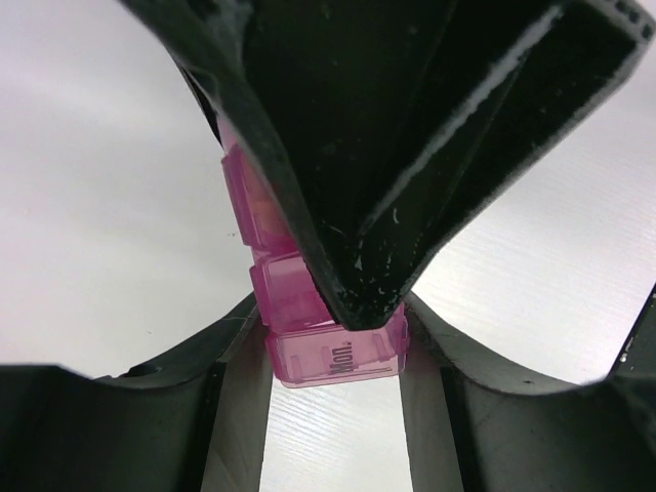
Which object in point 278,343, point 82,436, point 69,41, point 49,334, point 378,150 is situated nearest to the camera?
point 82,436

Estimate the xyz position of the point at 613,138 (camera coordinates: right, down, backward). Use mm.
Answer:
(178, -68, -251)

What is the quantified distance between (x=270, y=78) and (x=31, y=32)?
0.29 metres

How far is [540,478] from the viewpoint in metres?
0.05

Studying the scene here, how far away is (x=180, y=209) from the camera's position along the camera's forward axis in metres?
0.26

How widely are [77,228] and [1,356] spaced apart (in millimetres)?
106

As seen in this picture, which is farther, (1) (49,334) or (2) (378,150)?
(1) (49,334)

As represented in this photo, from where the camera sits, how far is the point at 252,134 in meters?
0.05

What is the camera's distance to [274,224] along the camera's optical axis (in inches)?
3.20

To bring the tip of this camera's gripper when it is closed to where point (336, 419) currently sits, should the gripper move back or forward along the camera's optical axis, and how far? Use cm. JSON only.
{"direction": "forward", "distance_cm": 12.4}

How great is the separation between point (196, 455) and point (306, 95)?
0.06 meters

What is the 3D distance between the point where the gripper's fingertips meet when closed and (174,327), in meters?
0.16

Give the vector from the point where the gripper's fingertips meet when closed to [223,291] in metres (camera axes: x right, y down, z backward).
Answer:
(-0.073, 0.011, -0.115)

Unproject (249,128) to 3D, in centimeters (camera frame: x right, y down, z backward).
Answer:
(-1.0, -1.5, -4.9)

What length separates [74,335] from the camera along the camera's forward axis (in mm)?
268

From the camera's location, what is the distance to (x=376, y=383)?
271mm

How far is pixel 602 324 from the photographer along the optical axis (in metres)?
0.27

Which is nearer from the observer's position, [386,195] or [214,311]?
[386,195]

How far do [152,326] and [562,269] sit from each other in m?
0.28

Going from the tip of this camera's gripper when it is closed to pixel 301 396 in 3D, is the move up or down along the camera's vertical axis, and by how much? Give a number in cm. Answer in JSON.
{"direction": "down", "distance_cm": 8.3}

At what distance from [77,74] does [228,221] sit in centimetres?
13.2

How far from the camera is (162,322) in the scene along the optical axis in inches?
10.50

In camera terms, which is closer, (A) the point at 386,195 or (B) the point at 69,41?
(A) the point at 386,195

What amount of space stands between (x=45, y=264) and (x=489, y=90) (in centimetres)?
29.9

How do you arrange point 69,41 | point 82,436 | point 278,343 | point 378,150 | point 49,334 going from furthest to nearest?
point 49,334, point 69,41, point 278,343, point 378,150, point 82,436

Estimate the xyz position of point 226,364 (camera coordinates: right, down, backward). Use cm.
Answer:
(-2.1, 2.3, -7.8)

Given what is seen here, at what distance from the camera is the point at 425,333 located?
9.9cm
